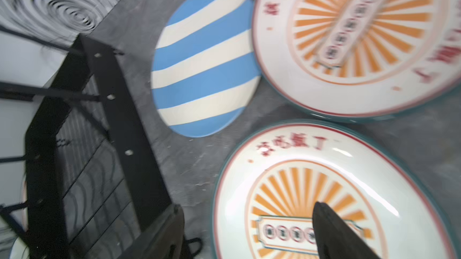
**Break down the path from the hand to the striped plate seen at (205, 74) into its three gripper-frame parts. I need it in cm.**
Left by 6.2 cm / up by 1.7 cm / forward by 18.7 cm

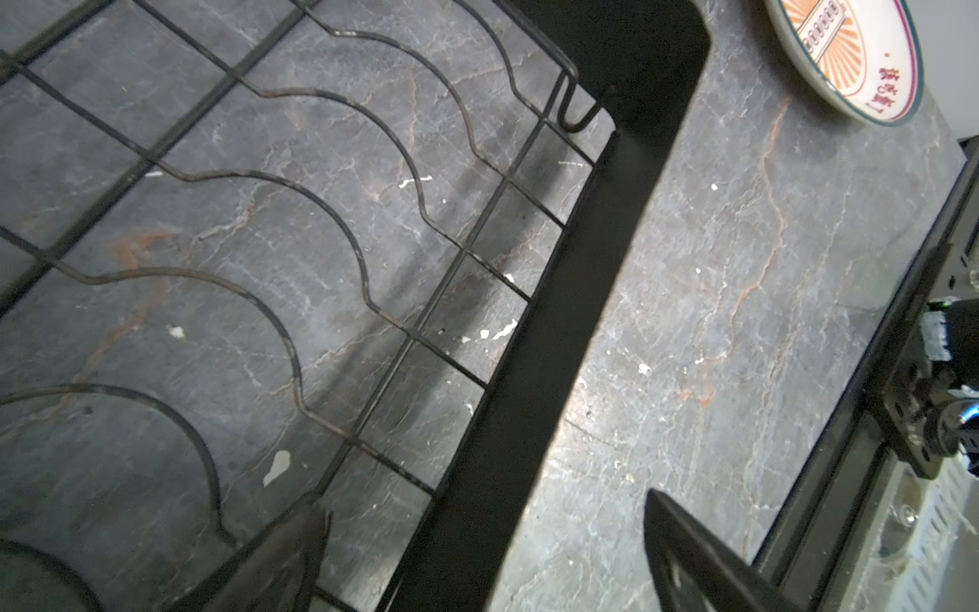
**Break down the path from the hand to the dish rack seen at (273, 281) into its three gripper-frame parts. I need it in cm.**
Left by 7.8 cm / up by 4.0 cm / forward by 5.3 cm

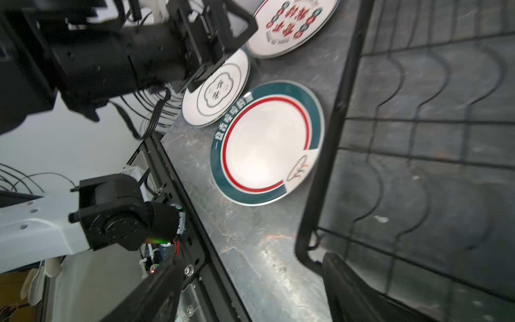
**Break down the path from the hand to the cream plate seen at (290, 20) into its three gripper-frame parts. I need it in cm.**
Right by 7.6 cm / up by 16.4 cm / forward by 39.4 cm

